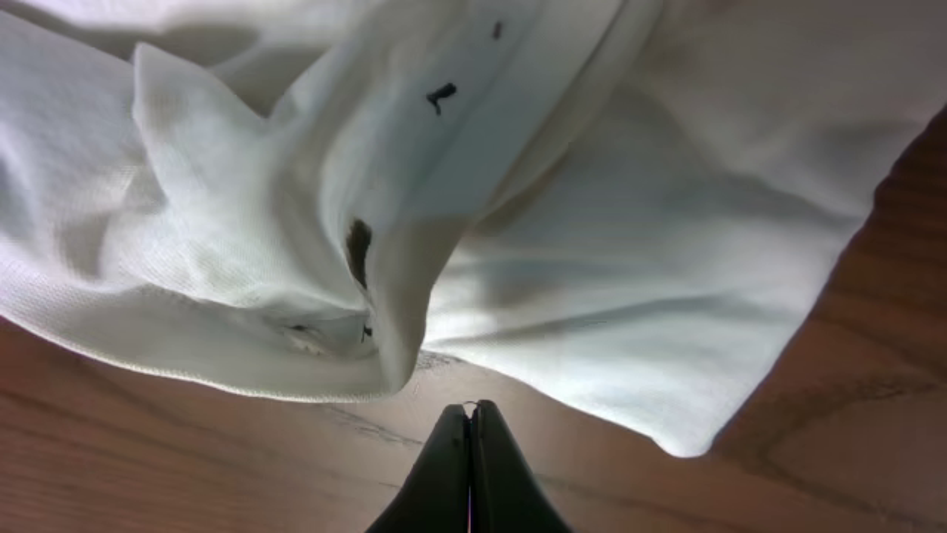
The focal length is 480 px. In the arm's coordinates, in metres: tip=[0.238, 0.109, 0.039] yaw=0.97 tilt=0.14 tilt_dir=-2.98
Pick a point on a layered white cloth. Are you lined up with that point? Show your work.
Layered white cloth: at (386, 212)
Going straight down, the gripper lands at: (479, 372)
Gap right in the picture ≈ -0.014 m
Gap up in the picture ≈ 0.045 m
Picture right, in the arm's axes = (cos(yaw), sin(yaw)) = (cos(0.97), sin(0.97)) = (0.565, 0.825)
Picture up, in the arm's axes = (-sin(yaw), cos(yaw)) = (-0.825, 0.565)
Move = gap right × picture right + gap up × picture up = -0.014 × (0.565, 0.825) + 0.045 × (-0.825, 0.565) = (-0.045, 0.014) m
Goal = tip + move = (0.238, 0.109) + (-0.045, 0.014) = (0.193, 0.123) m
Distance to move = √((-0.045)² + 0.014²) = 0.047 m
Lined up (within 0.02 m)? 0.047 ≥ 0.02, so no
